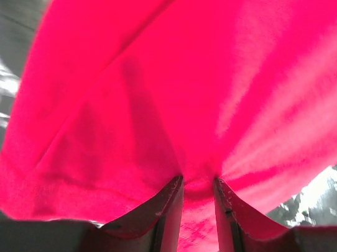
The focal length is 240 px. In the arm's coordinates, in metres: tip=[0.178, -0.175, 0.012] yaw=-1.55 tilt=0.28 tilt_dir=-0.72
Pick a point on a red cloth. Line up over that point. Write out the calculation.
Red cloth: at (205, 93)
Going straight down, the gripper lands at: (196, 182)
Error right in the image ≈ 0.004 m
Error up in the image ≈ 0.058 m
Image right, in the arm's axes = (cos(yaw), sin(yaw)) = (cos(-1.55), sin(-1.55)) = (0.021, -1.000)
Image up, in the arm's axes = (-sin(yaw), cos(yaw)) = (1.000, 0.021)
Move = error right * image right + error up * image up = 0.004 * (0.021, -1.000) + 0.058 * (1.000, 0.021) = (0.058, -0.003) m
Target = tip + move = (0.178, -0.175) + (0.058, -0.003) = (0.236, -0.178) m
Length of the move = sqrt(0.058^2 + (-0.003)^2) = 0.058 m
Lined up to begin with (within 0.02 m)? 0.058 >= 0.02, so no
